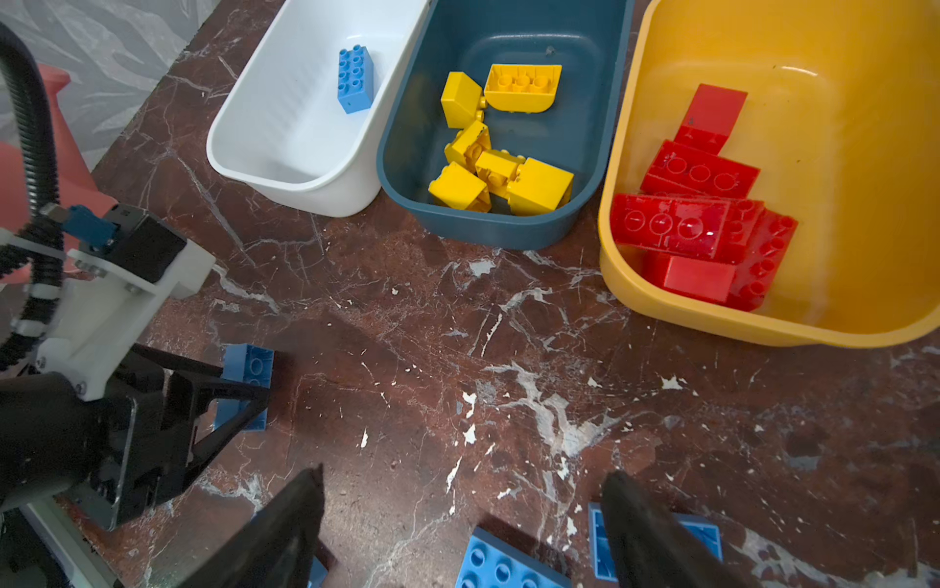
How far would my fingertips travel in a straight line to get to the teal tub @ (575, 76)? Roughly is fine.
My estimate: 35 cm.

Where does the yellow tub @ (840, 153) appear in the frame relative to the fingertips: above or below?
The yellow tub @ (840, 153) appears above the fingertips in the frame.

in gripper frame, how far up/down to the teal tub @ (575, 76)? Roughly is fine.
For the arm to point straight at the teal tub @ (575, 76), its up/down shift in the gripper's own frame is 12 cm up.

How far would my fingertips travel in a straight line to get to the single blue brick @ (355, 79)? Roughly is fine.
My estimate: 38 cm.

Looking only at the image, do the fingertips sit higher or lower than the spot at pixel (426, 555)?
The fingertips are higher in the image.

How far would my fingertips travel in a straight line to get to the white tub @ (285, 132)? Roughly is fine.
My estimate: 40 cm.

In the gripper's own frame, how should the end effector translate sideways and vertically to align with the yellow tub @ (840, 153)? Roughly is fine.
Move 28 cm to the right and 7 cm up.

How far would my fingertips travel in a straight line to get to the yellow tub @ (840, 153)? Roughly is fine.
My estimate: 34 cm.

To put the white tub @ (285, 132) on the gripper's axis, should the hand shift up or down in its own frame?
For pointing at the white tub @ (285, 132), the required vertical shift in the end effector's frame is up.

